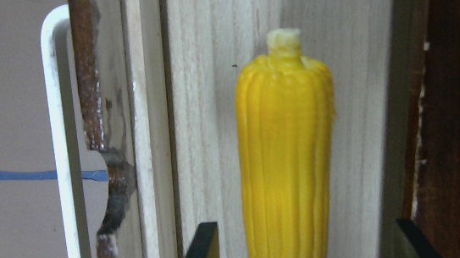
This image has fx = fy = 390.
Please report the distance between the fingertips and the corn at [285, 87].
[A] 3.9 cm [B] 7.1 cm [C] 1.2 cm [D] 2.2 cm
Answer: [B] 7.1 cm
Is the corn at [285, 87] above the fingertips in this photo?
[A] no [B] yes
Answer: [B] yes
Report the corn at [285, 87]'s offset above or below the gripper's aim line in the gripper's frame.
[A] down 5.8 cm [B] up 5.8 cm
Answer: [B] up 5.8 cm
